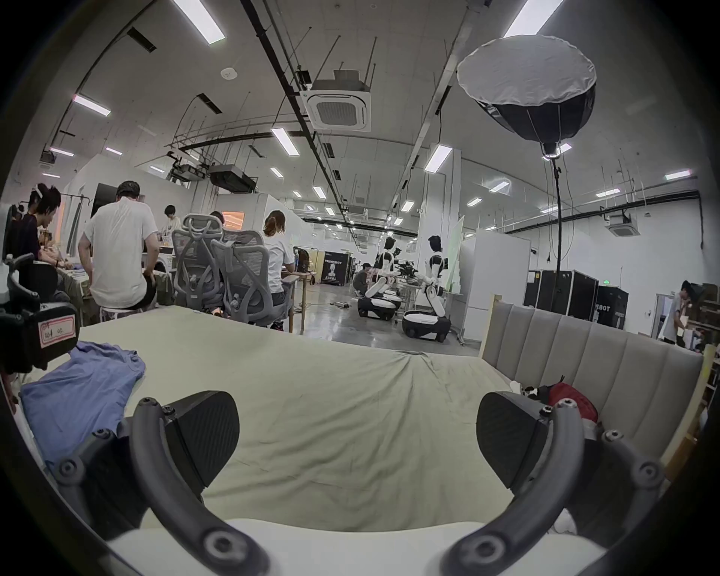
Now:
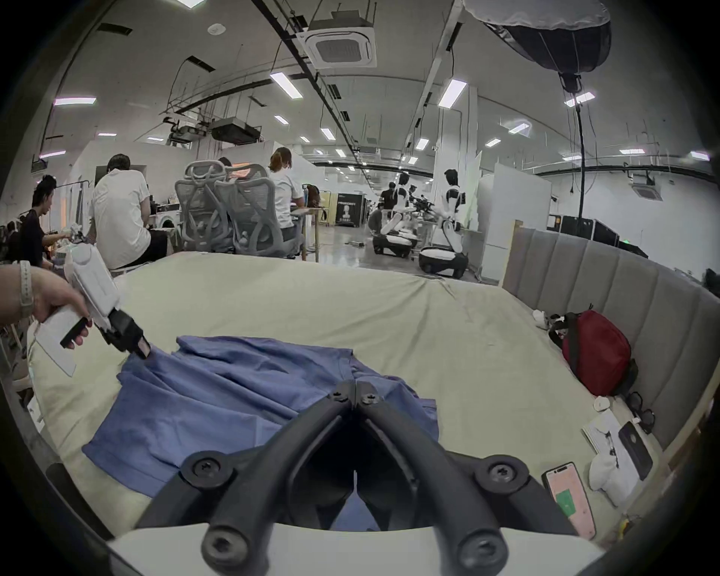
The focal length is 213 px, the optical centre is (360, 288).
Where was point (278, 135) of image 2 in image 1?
[272, 188]
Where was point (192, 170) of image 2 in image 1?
[190, 221]
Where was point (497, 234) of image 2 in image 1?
[478, 296]
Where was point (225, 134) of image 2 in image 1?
[223, 179]
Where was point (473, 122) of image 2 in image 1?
[456, 184]
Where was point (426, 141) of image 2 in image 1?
[412, 203]
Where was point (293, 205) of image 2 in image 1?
[283, 269]
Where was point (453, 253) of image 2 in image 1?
[436, 317]
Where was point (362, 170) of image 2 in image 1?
[349, 228]
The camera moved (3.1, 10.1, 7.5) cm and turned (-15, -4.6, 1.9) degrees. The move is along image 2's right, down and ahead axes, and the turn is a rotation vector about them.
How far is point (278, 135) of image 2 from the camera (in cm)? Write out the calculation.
Same point in image 1: (272, 188)
Lens distortion: too large to triangulate
Estimated depth ~ 609.5 cm
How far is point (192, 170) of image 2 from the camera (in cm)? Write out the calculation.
Same point in image 1: (190, 221)
Lens distortion: too large to triangulate
Estimated depth ~ 118.3 cm
